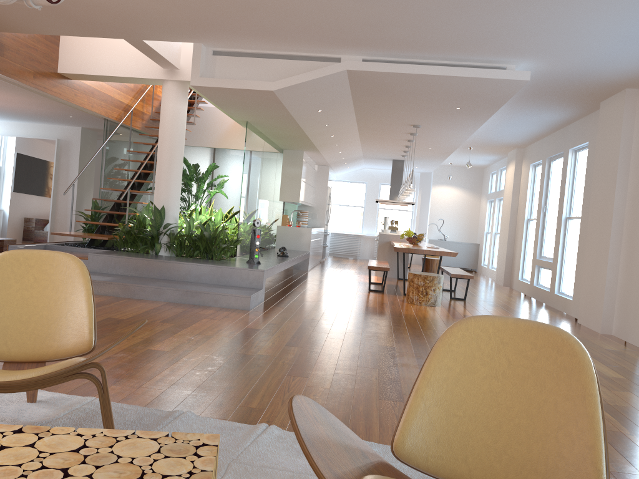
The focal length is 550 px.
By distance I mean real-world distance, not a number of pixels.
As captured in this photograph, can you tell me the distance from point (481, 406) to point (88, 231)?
7.39m

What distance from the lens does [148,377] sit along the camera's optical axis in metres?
3.19

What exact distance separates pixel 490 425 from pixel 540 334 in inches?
12.2

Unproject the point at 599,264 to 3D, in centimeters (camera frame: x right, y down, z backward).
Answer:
(320, 28, -633)

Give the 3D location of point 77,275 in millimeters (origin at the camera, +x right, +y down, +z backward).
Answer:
(-1105, 167, -2530)

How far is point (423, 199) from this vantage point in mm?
15242

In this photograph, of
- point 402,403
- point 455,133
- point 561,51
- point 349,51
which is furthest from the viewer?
point 455,133

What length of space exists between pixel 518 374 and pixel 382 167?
43.8 feet

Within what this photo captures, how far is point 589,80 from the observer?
5.87m

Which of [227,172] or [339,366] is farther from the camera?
[227,172]

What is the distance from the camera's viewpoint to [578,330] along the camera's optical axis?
620cm

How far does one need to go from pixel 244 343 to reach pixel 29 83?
4.52 m

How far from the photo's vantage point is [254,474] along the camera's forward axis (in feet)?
6.82

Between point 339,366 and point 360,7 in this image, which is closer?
point 339,366

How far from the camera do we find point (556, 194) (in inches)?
344

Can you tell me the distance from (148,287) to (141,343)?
1.92 meters

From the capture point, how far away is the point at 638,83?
5829 mm

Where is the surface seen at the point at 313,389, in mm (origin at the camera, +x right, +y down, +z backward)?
(-35, 875, -3225)

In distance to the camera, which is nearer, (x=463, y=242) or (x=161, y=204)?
(x=161, y=204)

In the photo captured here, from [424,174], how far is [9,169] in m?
9.97

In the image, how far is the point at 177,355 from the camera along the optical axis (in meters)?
3.72

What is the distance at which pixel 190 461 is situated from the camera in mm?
1034

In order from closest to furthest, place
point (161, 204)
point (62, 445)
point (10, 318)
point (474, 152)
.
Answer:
point (62, 445) < point (10, 318) < point (161, 204) < point (474, 152)
